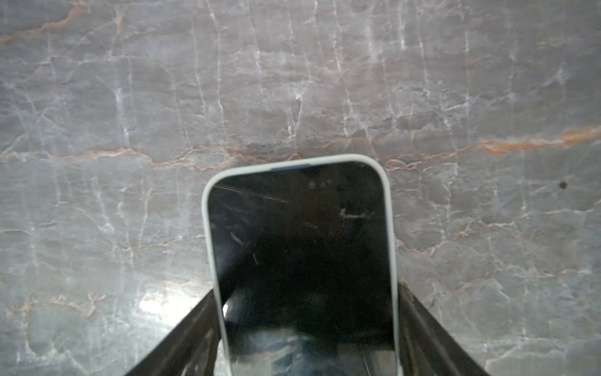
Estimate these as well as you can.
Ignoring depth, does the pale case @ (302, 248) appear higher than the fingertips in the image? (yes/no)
yes

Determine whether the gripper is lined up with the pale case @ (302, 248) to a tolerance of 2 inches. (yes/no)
yes

